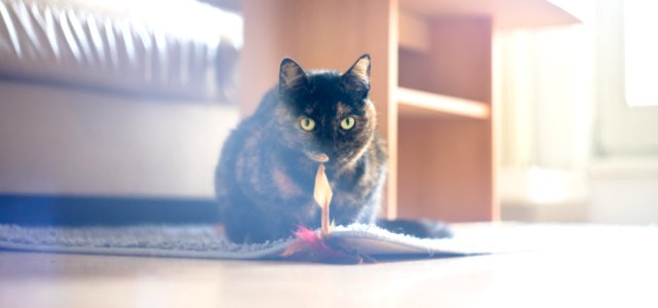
(1) Say the depth of the cat toy at 322,236. Measure in metres. No need to be exact.
Solution: Estimated at 1.4 metres.
(2) Find the depth of the shelf shelf board at 438,105. Measure in metres. No need to be exact.
Solution: Roughly 2.1 metres from the viewpoint.
(3) Which of the shelf vertical panel at 448,142 or the cat at 297,155 is the shorter distance from the camera?
Solution: It looks like the cat is nearer.
(4) Compute the depth of point 439,182 in camera coordinates. Measure in metres. No need to be exact.
Solution: About 2.4 metres.
